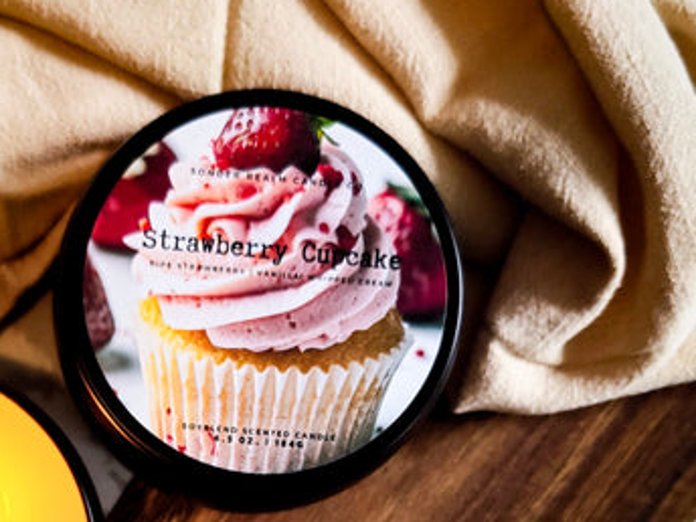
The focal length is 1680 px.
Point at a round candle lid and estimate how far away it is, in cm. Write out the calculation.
Pixel: (257, 296)
Edges: (185, 490), (334, 106)
Span in pixels = √((334 - 185)² + (490 - 106)²) = 412 px
True span ≈ 8.1 cm
Distance from the camera = focal length · true span / span in pixels = 1680 · 8.1 / 412 = 33.0 cm
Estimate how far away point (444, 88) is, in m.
0.341
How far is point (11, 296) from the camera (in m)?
0.355
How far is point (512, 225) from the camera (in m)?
0.351
